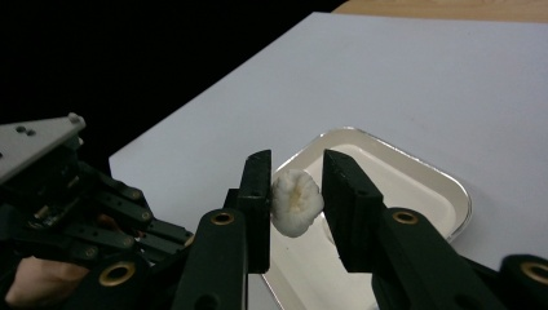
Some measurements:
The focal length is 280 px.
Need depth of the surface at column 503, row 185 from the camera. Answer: Depth: 19.8 cm.
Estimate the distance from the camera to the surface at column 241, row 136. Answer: 38.3 cm.
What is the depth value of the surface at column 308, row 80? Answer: The depth is 41.2 cm.
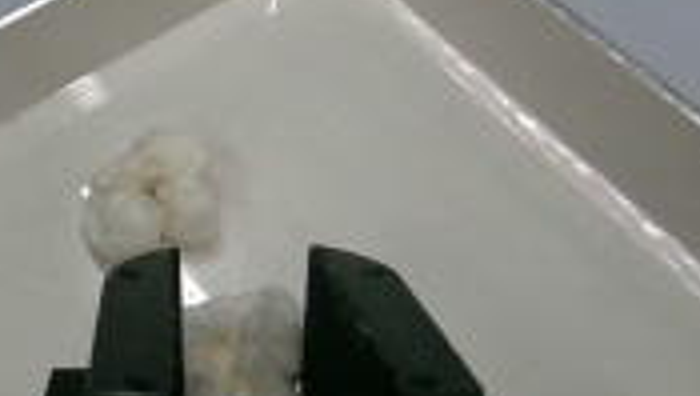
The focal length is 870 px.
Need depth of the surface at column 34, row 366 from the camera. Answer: Depth: 13.8 cm.
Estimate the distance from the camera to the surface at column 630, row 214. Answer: 15.9 cm.
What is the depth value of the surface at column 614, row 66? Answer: The depth is 15.6 cm.
